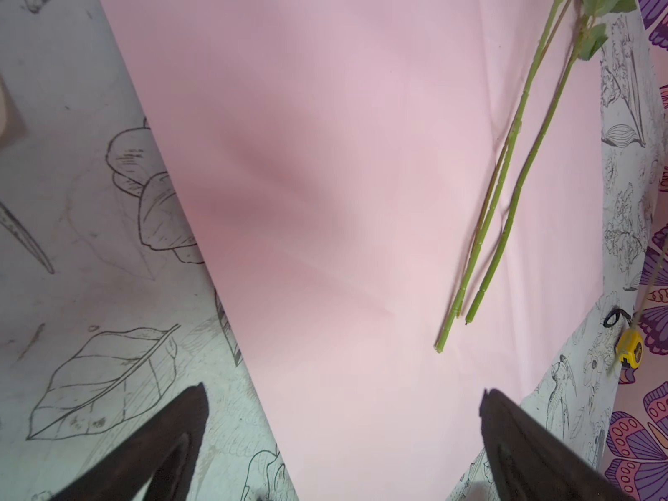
What's the camera's distance to the surface at (550, 73)?
[a] 0.292 m
[b] 0.172 m
[c] 0.495 m
=> a
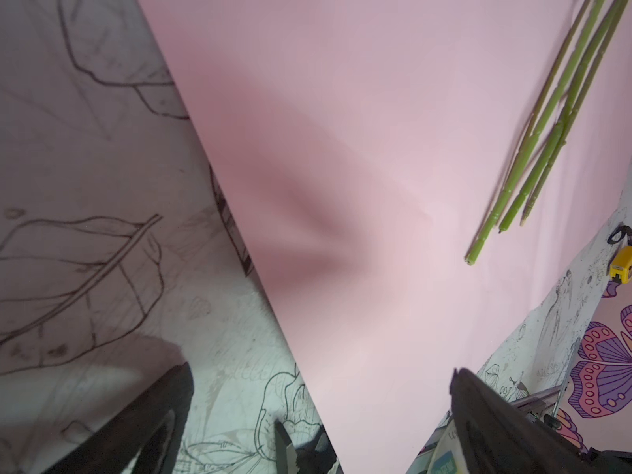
What's the camera's distance to the surface at (32, 274)?
[a] 0.033 m
[b] 0.326 m
[c] 0.071 m
[d] 0.153 m
=> c
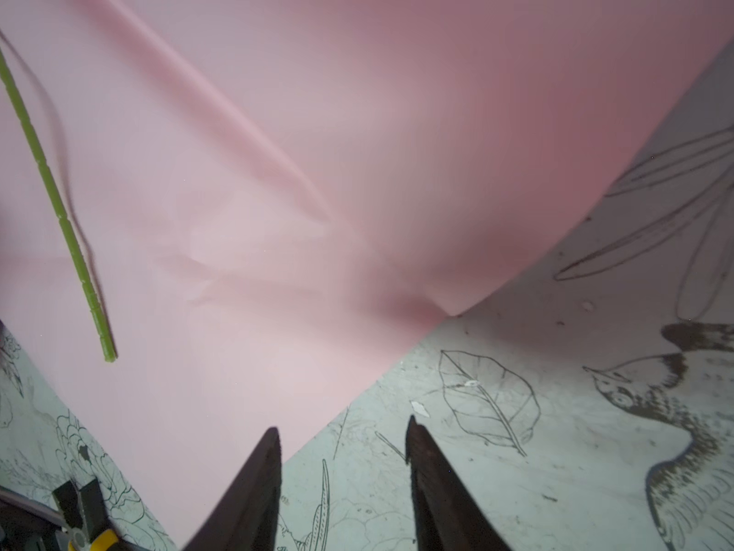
What's the camera's distance to the surface at (309, 214)?
[a] 0.206 m
[b] 0.311 m
[c] 0.136 m
[d] 0.469 m
=> c
